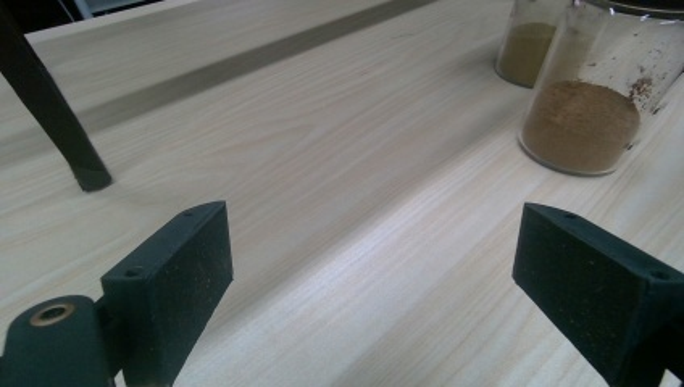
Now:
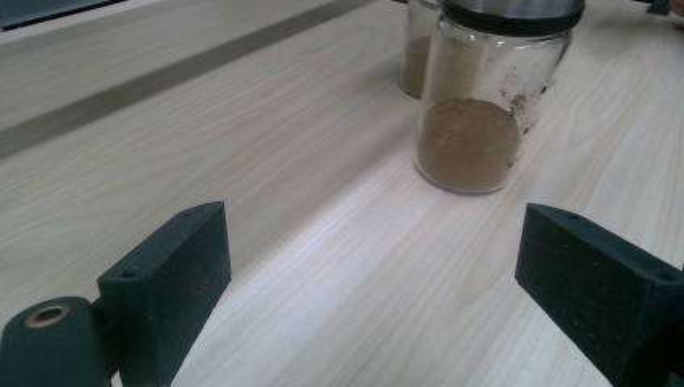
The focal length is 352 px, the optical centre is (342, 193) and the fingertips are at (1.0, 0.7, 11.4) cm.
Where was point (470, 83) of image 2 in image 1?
[586, 65]
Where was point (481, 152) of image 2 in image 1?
[599, 132]
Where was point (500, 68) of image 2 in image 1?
[625, 50]
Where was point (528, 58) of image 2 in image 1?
[659, 39]
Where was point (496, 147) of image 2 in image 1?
[615, 128]
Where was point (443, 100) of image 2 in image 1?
[556, 82]
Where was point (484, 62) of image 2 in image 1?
[608, 43]
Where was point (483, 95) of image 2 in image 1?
[598, 79]
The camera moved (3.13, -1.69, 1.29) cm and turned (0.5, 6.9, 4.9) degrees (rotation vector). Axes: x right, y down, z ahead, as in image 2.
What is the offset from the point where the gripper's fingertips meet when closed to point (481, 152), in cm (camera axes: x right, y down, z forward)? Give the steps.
Same point in image 1: (599, 132)
Lens distortion: small
Without the rotation = (599, 132) rotated by (-0.5, -6.9, -4.9) degrees = (533, 121)
Shift in x = 533 - 481 = 52 px
Pixels from centre = 533 - 342 = 191 px
Depth = (focal length × move right - pixels from centre × move ahead) / shift = (352 × 3.13 - 191 × 1.29) / 52 = (1101.76 - 246.39) / 52 = 855.37 / 52 = 16.4 cm
Right of the camera = (x - centre x) × depth / focal length = (481 - 342) × 16.4 / 352 = 6.5 cm
Down from the camera = (y - centre y) × depth / focal length = (152 - 193) × 16.4 / 352 = -1.9 cm
From the fingertips = (right, down, depth) - fingertips = (6.5, -1.9, 16.4) - (1.0, 0.7, 11.4) = (5.5, -2.6, 5.0) cm
Between the fingers? no
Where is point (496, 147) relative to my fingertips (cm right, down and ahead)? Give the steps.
Same point in image 1: (615, 128)
Lens distortion: small
Without the rotation = (615, 128) rotated by (-0.5, -6.9, -4.9) degrees = (547, 117)
Shift in x = 547 - 496 = 51 px
Pixels from centre = 547 - 342 = 205 px
Depth = (focal length × move right - pixels from centre × move ahead) / shift = (352 × 3.13 - 205 × 1.29) / 51 = (1101.76 - 264.45) / 51 = 837.31 / 51 = 16.4 cm
Right of the camera = (x - centre x) × depth / focal length = (496 - 342) × 16.4 / 352 = 7.2 cm
Down from the camera = (y - centre y) × depth / focal length = (147 - 193) × 16.4 / 352 = -2.1 cm
From the fingertips = (right, down, depth) - fingertips = (7.2, -2.1, 16.4) - (1.0, 0.7, 11.4) = (6.2, -2.8, 5.0) cm
Between the fingers? no
